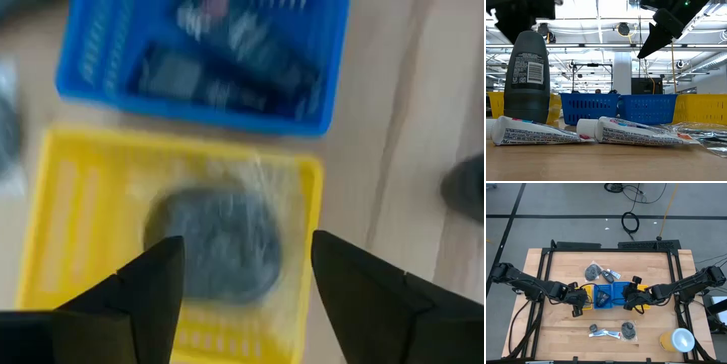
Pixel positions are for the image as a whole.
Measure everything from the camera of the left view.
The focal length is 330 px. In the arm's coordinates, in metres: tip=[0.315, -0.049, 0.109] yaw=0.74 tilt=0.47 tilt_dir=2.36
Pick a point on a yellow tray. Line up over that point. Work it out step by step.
Yellow tray: pixel (73, 211)
Where the gripper would land: (238, 235)
Error right in the image ≈ -0.101 m
Error up in the image ≈ 0.014 m
Image right, in the arm's axes = (cos(yaw), sin(yaw)) = (cos(0.74), sin(0.74)) = (0.738, 0.674)
Image up, in the arm's axes = (-sin(yaw), cos(yaw)) = (-0.674, 0.738)
Move = error right × image right + error up × image up = -0.101 × (0.738, 0.674) + 0.014 × (-0.674, 0.738) = (-0.084, -0.058) m
Target = tip + move = (0.315, -0.049) + (-0.084, -0.058) = (0.231, -0.107) m
Distance to move = √((-0.084)² + (-0.058)²) = 0.102 m
Lined up to begin with (within 0.02 m)? 0.102 ≥ 0.02, so no
